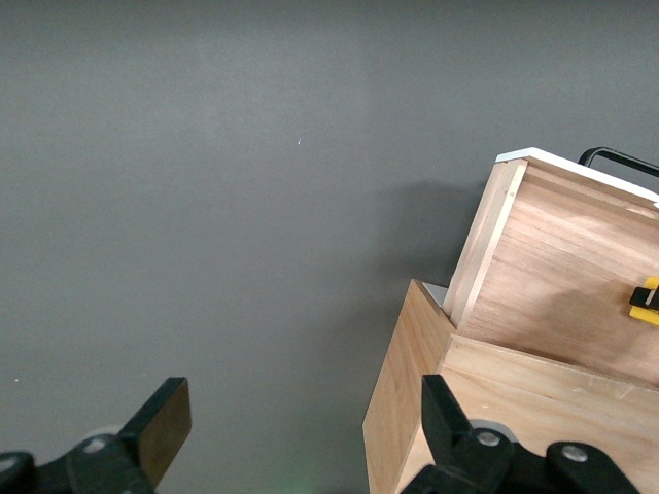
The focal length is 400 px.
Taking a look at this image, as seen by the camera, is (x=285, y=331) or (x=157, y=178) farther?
(x=285, y=331)

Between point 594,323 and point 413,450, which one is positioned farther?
point 594,323

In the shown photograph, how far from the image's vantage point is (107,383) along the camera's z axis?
2.067 ft

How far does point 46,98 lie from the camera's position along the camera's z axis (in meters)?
0.537

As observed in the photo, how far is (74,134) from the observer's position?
1.797 ft

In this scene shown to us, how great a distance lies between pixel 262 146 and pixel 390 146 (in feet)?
0.582

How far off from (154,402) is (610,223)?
0.492m

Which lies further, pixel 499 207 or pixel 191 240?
pixel 191 240

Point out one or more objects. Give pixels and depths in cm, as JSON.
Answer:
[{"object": "cabinet", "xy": [412, 412], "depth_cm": 43.4}]

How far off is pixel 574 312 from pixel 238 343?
460mm

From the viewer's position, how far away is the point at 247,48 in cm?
52.3

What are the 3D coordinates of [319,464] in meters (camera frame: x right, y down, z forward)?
(-0.022, 0.355, 0.661)

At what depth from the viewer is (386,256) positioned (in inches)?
22.96

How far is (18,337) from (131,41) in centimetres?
47.5

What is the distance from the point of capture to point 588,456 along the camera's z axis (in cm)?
9.5

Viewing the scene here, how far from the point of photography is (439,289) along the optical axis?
1.862 feet

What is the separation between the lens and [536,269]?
0.459 metres

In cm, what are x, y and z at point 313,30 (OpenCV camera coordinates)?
(-2.5, -28.9, 51.8)
